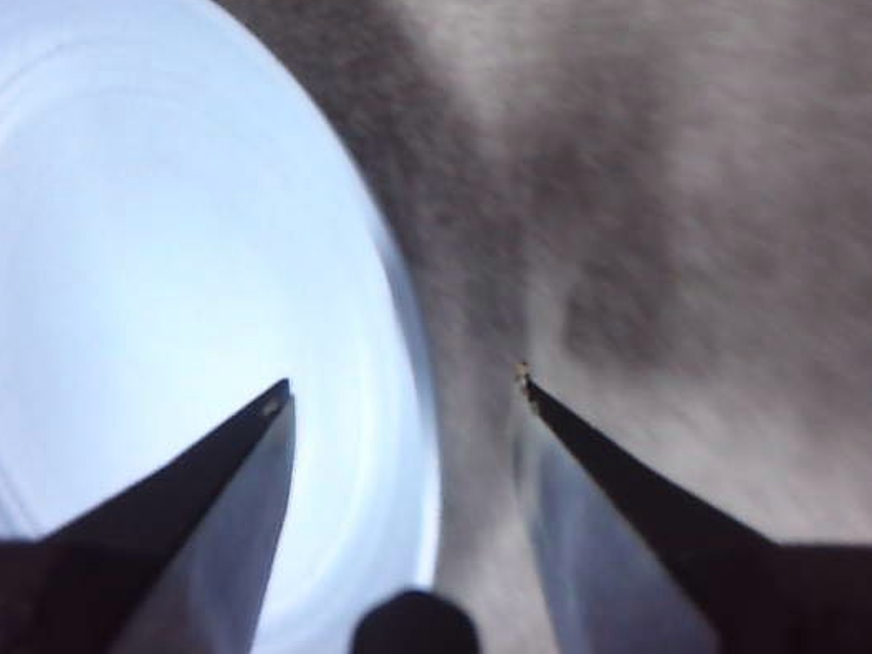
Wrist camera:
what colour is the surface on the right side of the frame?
Mottled greyish brown

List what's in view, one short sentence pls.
A round, shiny dish, a blurry mottled surface and the two pointed gripper fingers are in view.

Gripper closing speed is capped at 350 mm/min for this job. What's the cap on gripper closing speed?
350 mm/min

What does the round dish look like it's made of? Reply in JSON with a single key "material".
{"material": "plastic or glazed ceramic"}

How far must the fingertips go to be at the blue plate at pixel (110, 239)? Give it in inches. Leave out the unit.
4.6

